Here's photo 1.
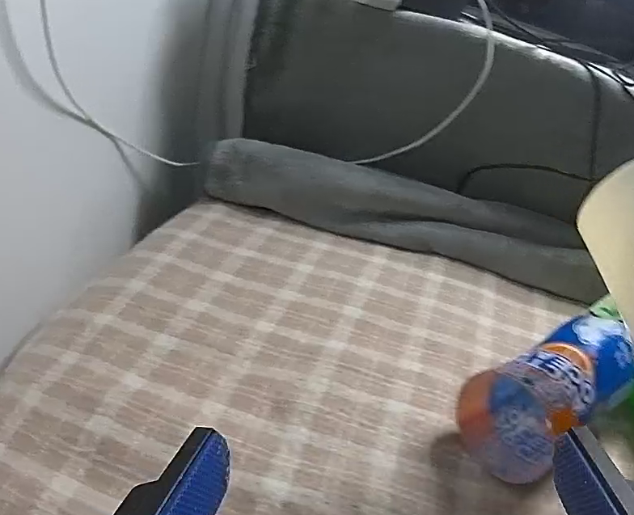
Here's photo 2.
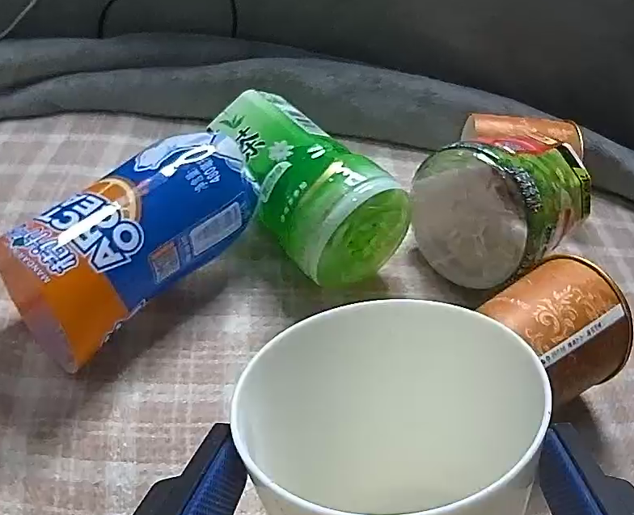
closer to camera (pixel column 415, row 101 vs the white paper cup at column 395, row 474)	the white paper cup at column 395, row 474
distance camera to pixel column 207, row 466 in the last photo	9.7 cm
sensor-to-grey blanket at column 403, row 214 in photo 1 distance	41.9 cm
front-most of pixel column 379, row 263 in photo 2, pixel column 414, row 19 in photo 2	pixel column 379, row 263 in photo 2
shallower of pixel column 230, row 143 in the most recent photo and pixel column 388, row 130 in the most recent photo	pixel column 230, row 143 in the most recent photo
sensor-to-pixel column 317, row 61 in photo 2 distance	35.5 cm
